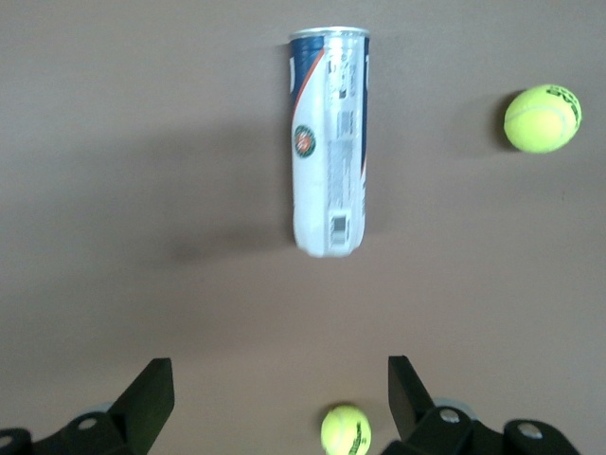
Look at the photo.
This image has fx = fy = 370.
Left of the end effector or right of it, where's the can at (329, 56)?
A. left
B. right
B
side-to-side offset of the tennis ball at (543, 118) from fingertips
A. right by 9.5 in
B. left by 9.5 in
A
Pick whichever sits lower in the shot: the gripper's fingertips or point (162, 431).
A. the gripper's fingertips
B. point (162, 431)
B
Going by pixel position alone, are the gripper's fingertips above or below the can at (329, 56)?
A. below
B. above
A
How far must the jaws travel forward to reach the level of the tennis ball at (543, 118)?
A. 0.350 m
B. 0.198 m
B
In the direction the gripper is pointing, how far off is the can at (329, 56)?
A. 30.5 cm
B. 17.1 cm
B
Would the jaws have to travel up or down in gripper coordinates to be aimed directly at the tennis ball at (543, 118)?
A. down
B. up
B
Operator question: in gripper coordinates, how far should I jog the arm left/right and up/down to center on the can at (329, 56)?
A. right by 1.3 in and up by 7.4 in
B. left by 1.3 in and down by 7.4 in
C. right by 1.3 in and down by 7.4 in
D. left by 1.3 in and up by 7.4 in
A
